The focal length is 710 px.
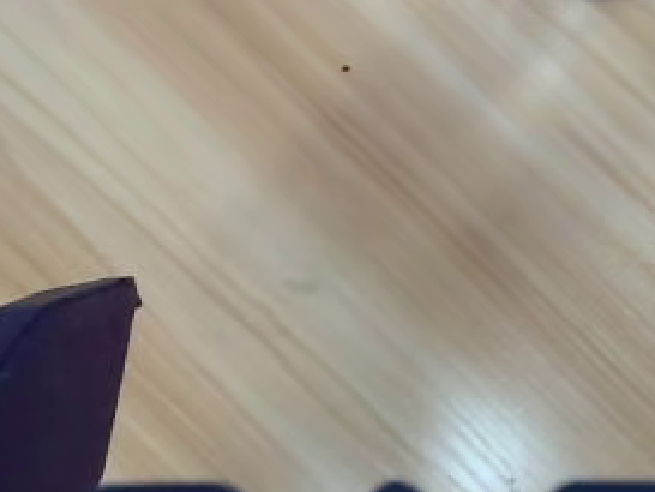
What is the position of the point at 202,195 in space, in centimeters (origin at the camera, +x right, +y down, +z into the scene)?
(-5.1, -2.0, 30.4)

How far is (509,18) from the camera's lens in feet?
0.980

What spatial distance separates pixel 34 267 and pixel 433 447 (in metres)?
0.181

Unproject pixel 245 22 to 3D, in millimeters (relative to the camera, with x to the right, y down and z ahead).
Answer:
(-33, -92, 311)

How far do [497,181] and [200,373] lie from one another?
145 millimetres

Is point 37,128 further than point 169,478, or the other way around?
point 37,128

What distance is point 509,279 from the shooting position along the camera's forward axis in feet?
0.935

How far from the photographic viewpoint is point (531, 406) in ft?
0.910

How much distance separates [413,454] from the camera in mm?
281

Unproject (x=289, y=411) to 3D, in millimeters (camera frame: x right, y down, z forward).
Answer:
(-16, 68, 289)

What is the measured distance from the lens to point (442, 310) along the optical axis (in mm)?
287

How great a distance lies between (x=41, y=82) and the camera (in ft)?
1.043

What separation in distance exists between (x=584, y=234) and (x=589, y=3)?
9.5cm

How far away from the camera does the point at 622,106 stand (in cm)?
28.9

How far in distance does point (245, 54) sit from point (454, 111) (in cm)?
9.0

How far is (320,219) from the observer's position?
0.975 feet

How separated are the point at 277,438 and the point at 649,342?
0.512 feet

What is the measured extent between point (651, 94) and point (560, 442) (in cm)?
14.7

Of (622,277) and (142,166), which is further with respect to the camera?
(142,166)

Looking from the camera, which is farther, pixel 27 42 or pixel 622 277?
pixel 27 42

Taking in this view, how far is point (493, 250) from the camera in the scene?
28.7cm
